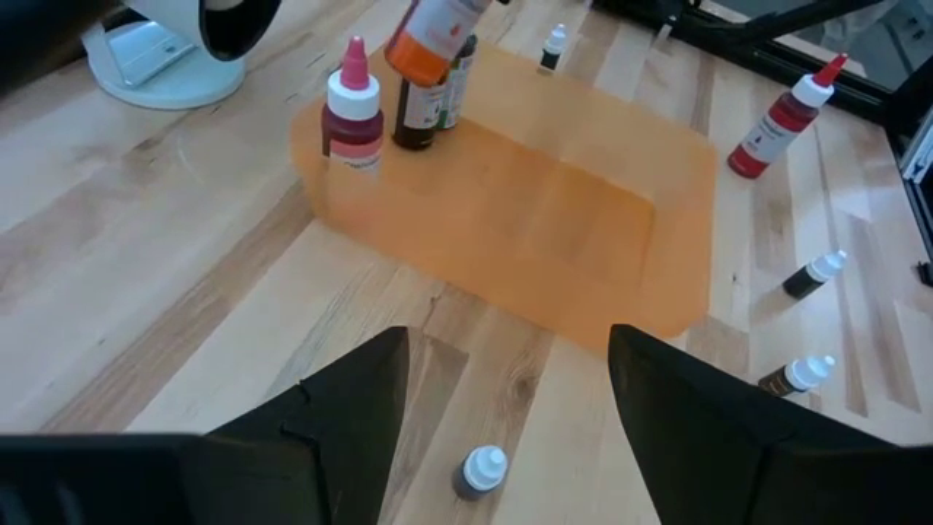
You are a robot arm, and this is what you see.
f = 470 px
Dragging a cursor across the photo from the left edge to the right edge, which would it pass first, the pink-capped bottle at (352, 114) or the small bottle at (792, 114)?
the pink-capped bottle
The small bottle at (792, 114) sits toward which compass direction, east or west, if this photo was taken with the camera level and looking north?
east
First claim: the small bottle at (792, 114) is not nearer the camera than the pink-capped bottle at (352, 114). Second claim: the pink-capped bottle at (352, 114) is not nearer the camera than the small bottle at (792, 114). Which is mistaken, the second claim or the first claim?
the second claim
